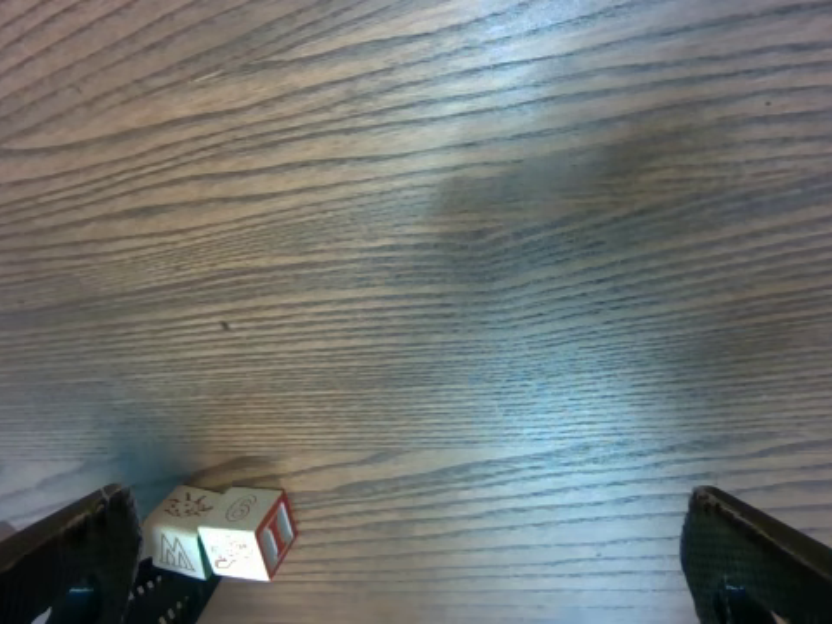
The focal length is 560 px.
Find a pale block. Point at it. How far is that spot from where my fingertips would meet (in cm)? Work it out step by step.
Where the fingertips would meet: at (406, 516), depth ≈ 9.5 cm
Pale block: at (248, 529), depth ≈ 25.0 cm
Forward = object depth - fingertip depth = 25.0 - 9.5 = 15.5 cm
Right of the fingertips ≈ -7.1 cm
Down from the fingertips ≈ 6.4 cm
Straight-line distance = √(forward² + right² + down²) = √(15.5² + (-7.1)² + 6.4²) = 18.2 cm
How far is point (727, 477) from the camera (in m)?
0.207
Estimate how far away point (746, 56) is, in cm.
15.6
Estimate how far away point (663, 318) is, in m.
0.191
